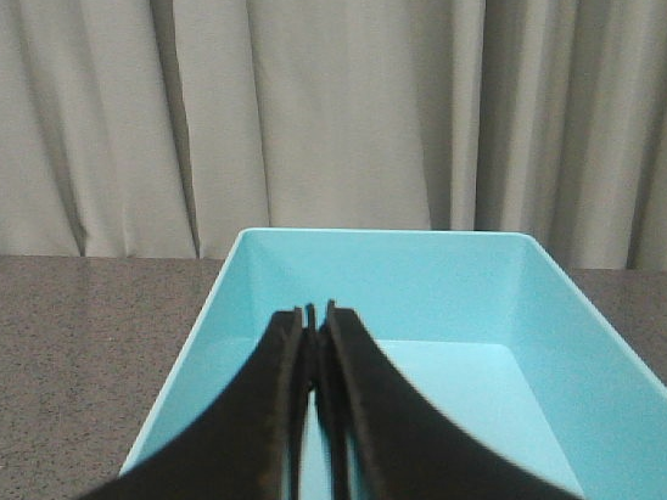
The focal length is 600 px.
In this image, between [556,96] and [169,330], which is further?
[556,96]

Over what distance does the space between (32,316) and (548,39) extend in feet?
1.89

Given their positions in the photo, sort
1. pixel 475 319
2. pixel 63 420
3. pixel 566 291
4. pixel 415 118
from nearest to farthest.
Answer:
pixel 566 291 < pixel 63 420 < pixel 475 319 < pixel 415 118

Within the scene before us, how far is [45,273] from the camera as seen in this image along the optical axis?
2.154 feet

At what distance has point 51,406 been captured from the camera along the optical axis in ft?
1.44

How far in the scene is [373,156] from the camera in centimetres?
63.7

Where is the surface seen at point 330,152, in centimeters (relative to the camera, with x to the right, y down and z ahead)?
(-0.3, -10.8, 65.7)

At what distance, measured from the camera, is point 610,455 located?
13.05 inches

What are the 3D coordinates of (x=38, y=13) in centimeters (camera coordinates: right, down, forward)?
(-30.4, -24.3, 59.5)

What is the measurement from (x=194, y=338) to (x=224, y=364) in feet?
0.25

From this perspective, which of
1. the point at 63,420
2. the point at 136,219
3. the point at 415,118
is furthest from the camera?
the point at 136,219

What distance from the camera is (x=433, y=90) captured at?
2.073ft

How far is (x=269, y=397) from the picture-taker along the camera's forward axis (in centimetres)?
8.5

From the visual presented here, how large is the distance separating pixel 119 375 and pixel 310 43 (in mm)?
372

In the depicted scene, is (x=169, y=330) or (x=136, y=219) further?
(x=136, y=219)

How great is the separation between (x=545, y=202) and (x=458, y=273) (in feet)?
0.86

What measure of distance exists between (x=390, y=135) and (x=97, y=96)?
31.8cm

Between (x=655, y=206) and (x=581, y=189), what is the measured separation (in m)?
0.09

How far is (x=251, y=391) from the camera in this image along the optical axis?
8.7cm

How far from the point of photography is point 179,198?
2.199 feet

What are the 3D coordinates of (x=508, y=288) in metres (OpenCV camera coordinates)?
(0.142, 0.031, 0.498)

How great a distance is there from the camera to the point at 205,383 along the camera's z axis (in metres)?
0.35

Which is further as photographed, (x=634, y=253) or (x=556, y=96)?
(x=634, y=253)
